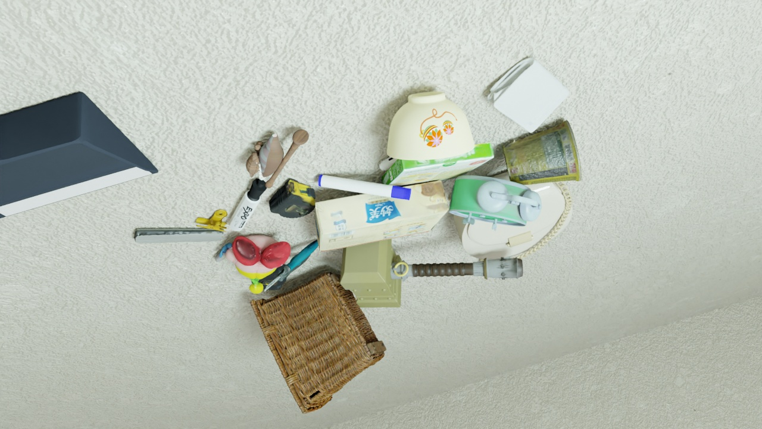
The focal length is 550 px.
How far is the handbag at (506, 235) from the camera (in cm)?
102.8
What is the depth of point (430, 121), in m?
0.688
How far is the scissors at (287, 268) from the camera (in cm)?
100.0
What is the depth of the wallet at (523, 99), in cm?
77.1
